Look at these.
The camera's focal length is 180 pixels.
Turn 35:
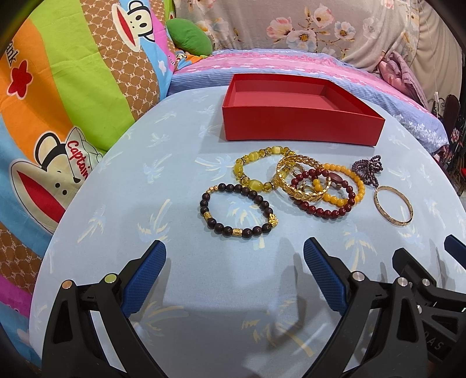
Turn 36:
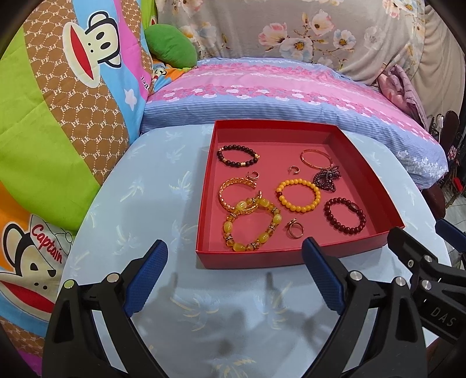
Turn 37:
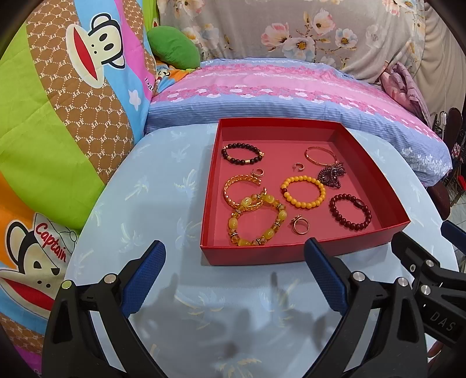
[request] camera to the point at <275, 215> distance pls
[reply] 0.214 meters
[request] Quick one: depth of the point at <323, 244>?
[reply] 0.138 meters
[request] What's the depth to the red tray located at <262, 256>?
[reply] 0.152 meters
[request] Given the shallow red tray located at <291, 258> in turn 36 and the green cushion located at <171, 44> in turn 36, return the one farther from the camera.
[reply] the green cushion
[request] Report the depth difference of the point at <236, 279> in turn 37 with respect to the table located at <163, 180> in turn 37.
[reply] -0.106 meters
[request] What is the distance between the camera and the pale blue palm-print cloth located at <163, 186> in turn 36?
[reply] 0.261 meters
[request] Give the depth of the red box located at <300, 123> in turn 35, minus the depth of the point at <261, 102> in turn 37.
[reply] -0.200 meters
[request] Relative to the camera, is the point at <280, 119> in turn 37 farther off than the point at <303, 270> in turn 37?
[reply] yes
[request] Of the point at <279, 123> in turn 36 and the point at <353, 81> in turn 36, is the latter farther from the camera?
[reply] yes
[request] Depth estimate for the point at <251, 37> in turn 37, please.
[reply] 0.798 meters
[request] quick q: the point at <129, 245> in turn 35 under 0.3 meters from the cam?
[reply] yes
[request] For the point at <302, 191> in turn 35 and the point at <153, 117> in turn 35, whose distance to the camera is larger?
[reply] the point at <153, 117> in turn 35
